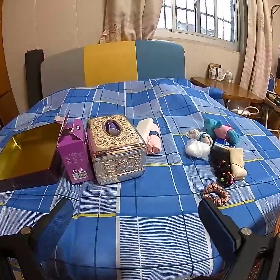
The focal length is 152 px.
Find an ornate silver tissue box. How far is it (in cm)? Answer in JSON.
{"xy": [118, 148], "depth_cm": 31.1}
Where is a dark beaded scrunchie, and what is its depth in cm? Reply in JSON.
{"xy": [224, 172], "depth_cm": 35.5}
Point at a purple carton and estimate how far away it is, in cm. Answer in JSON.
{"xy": [75, 151], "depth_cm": 31.3}
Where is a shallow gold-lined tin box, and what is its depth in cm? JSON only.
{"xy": [25, 154], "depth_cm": 48.0}
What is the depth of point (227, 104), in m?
1.058
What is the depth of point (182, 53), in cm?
96.8
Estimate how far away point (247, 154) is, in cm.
44.1
